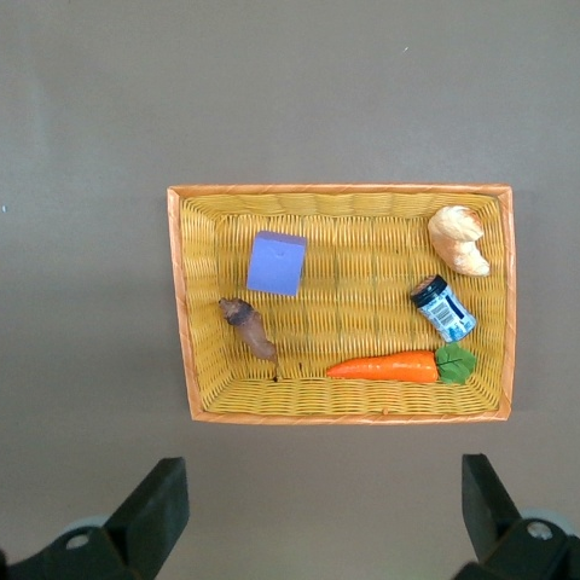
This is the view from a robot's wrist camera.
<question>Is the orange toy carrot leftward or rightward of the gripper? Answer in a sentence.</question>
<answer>To grasp the orange toy carrot, the jaws have to slide right.</answer>
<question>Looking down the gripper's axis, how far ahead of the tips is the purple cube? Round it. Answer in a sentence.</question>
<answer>The along-axis distance from the fingertips to the purple cube works out to 38 cm.</answer>
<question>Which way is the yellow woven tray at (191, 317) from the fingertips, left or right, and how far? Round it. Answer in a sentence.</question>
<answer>Seen from the wrist camera, the yellow woven tray is offset from the fingertips by 18 cm to the left.</answer>
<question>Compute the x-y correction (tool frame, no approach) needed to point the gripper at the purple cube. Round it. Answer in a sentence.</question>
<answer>Relative to where the gripper currently aims, the purple cube lies 8 cm to the left and 5 cm up.</answer>
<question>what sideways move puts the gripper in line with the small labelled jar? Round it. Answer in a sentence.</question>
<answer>The lateral move that lines the hand up with the small labelled jar is 12 cm to the right.</answer>
